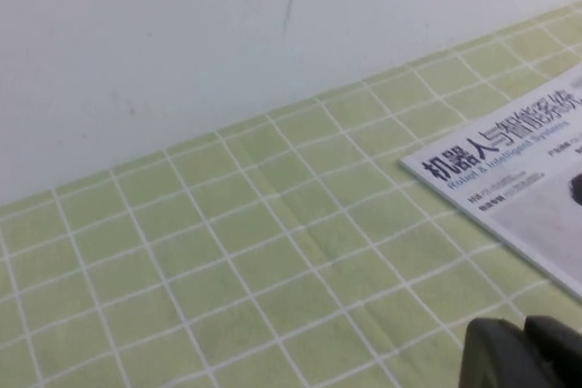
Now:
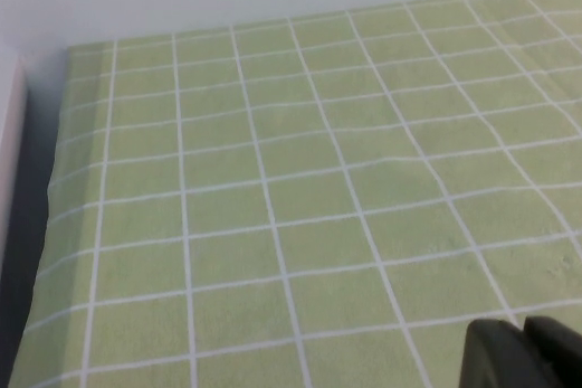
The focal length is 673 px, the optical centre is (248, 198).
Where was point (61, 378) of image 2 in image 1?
out of view
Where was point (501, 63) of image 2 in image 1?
[263, 222]
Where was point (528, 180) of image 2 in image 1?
[302, 378]
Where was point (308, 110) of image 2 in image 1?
[90, 322]
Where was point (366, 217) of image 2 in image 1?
out of view
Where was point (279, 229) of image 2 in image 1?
out of view
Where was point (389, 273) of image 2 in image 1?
out of view
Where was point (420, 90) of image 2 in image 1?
[195, 272]
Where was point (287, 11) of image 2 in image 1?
[52, 184]
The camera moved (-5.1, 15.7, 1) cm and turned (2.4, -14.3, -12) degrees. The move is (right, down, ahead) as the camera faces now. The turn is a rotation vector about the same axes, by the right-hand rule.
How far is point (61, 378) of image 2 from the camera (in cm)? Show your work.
Same point in image 1: out of view, so can't triangulate
Depth: about 31.1 cm
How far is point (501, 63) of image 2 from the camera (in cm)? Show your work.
Same point in image 1: (263, 222)
Lens distortion: small
Without the rotation = (263, 222) rotated by (-2.4, 14.3, 12) degrees = (426, 272)
Disparity in y = 272 - 63 = 209 px
Pixels from centre = 272 - 198 = 74 px
Depth = (focal length * move down - pixels from centre * move ahead) / disparity = (673 * 15.7 - 74 * 1) / 209 = (10566.1 - 74) / 209 = 10492.1 / 209 = 50.2 cm
